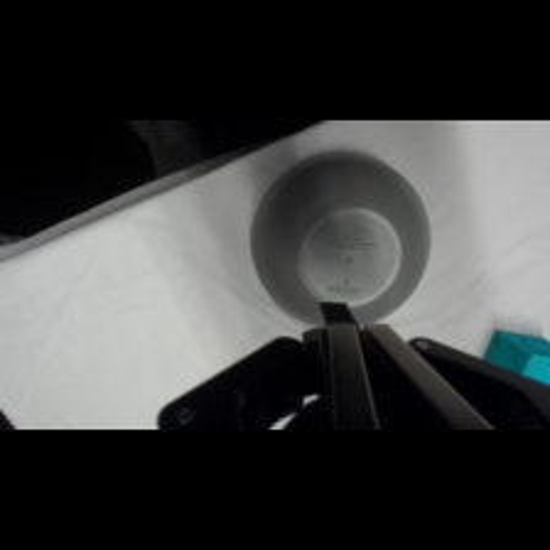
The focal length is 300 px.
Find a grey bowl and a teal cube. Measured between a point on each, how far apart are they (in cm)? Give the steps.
Grey bowl: at (347, 227), depth: about 23.8 cm
Teal cube: at (526, 357), depth: about 28.1 cm
Difference in the image plane: about 21.5 cm
Depth difference = 28.1 - 23.8 = 4.3 cm
Distance = sqrt(difference in the image plane^2 + depth difference^2) = sqrt(21.5^2 + 4.3^2) = 21.9 cm
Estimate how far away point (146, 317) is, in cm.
32.6
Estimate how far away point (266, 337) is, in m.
0.329
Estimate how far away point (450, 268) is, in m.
0.302
